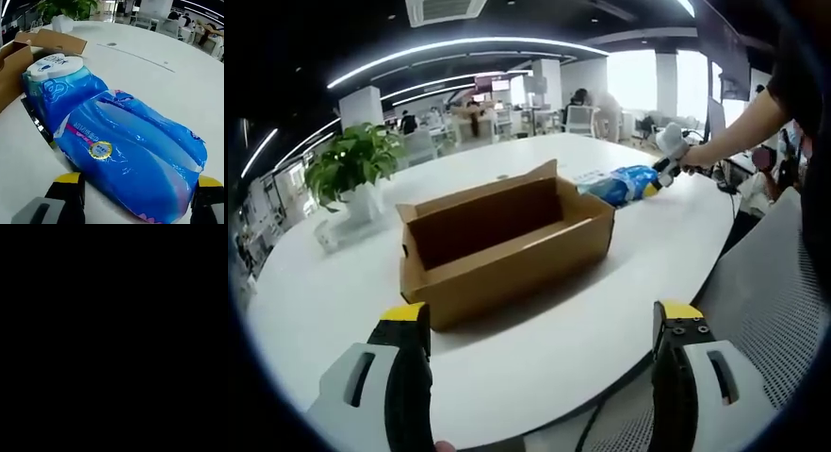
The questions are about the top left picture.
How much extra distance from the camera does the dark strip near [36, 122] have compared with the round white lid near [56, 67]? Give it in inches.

1.2

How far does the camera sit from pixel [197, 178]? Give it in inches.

2.7

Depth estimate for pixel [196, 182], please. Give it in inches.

2.6

